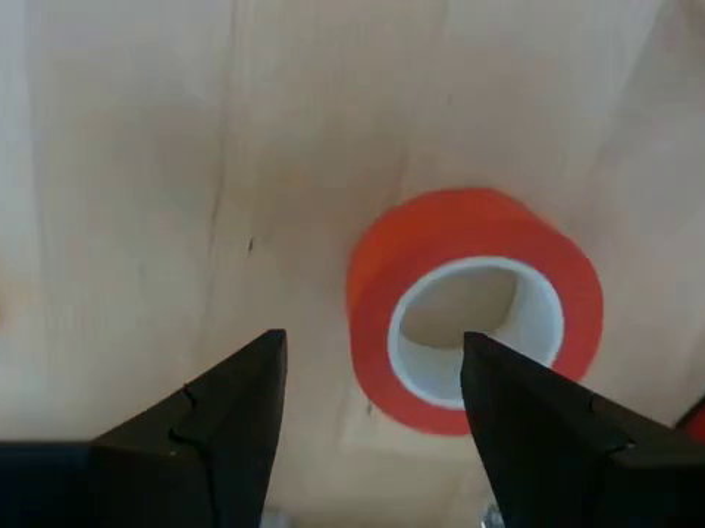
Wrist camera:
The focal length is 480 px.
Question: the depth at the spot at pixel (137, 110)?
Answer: Around 0.114 m.

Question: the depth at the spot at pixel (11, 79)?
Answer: Around 0.109 m.

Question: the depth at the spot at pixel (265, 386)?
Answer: Around 0.083 m.

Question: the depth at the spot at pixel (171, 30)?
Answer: Around 0.108 m.

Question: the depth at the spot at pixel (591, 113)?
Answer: Around 0.121 m.

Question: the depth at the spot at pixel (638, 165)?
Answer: Around 0.127 m.

